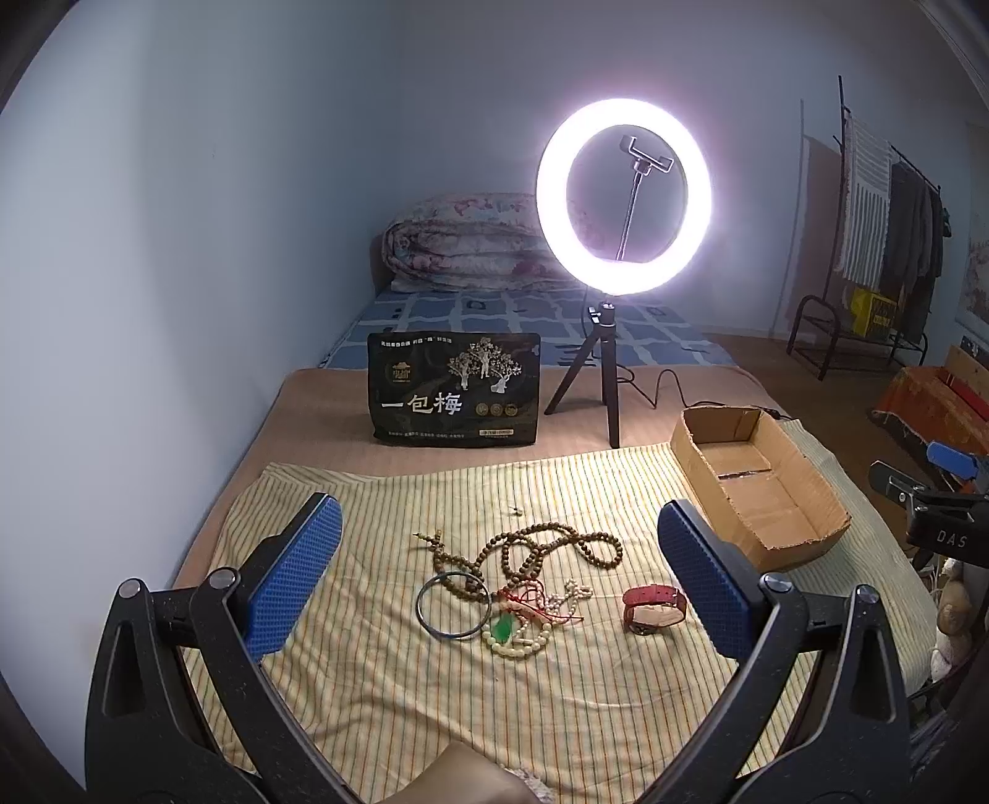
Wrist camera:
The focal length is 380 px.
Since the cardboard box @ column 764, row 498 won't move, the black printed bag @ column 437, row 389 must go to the right in the image to meet it.
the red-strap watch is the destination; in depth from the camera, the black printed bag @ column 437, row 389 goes closer
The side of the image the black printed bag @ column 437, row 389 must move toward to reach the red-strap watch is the right.
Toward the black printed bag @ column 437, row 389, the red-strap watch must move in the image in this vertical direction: up.
